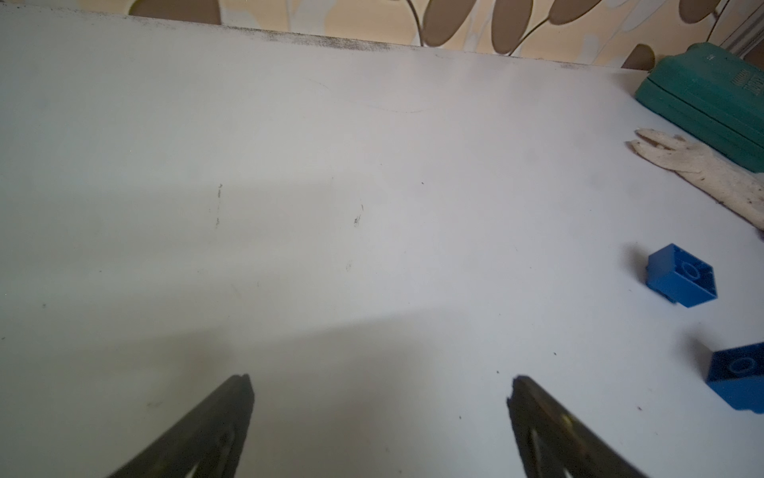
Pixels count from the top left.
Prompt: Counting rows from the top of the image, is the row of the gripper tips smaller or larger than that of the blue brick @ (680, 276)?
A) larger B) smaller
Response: A

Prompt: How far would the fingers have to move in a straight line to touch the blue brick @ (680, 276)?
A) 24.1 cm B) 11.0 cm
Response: A

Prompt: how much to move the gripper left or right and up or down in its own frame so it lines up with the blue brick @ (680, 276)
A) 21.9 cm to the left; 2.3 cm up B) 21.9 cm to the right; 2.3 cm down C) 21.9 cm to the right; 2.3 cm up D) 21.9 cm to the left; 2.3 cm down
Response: B

